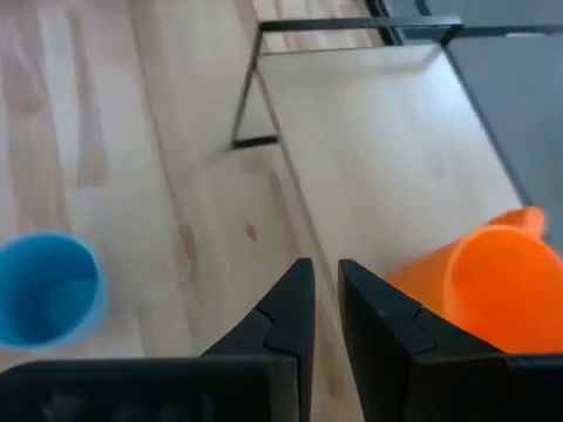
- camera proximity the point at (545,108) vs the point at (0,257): the point at (0,257)
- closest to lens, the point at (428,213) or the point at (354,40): the point at (428,213)
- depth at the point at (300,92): 31.5 centimeters
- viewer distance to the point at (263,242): 41.8 centimeters
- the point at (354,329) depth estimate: 9.2 centimeters
